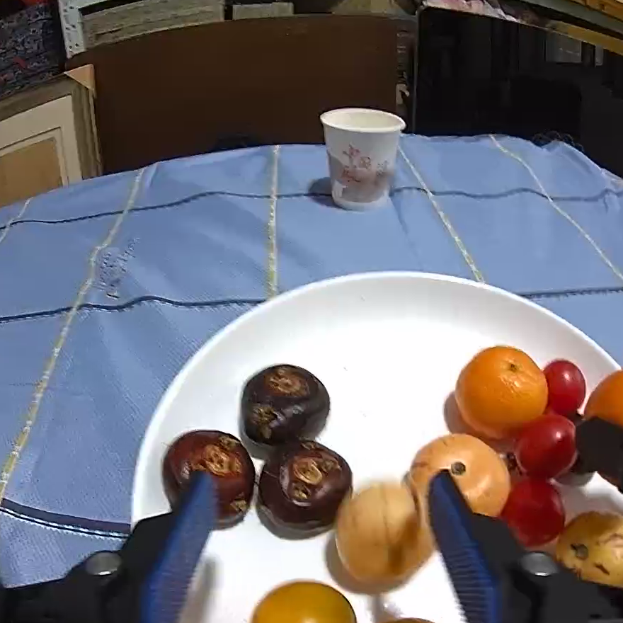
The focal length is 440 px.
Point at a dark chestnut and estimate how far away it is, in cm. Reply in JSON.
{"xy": [214, 452], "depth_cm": 17.6}
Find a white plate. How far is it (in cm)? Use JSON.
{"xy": [387, 340], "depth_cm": 24.7}
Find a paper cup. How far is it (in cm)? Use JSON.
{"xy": [363, 139], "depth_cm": 32.2}
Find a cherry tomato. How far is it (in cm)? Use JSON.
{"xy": [532, 512], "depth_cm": 15.7}
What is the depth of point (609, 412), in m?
0.120
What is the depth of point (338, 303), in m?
0.246
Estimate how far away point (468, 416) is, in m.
0.198
